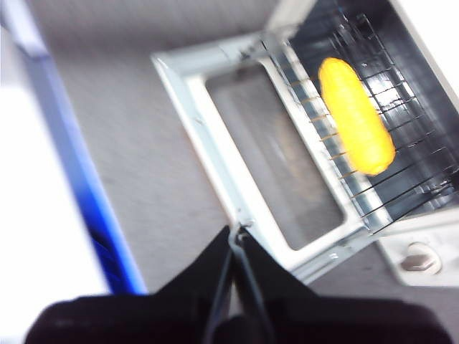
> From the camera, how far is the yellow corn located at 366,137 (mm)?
Approximately 323 mm.
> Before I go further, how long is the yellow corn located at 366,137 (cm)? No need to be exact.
About 14 cm.
